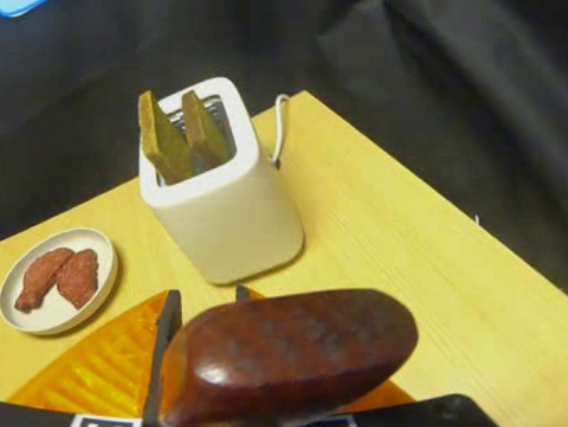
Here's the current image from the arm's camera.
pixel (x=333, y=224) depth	53.3 cm.
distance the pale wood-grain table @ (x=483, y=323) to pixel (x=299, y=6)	77.6 cm.
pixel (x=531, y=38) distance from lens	63.4 cm.
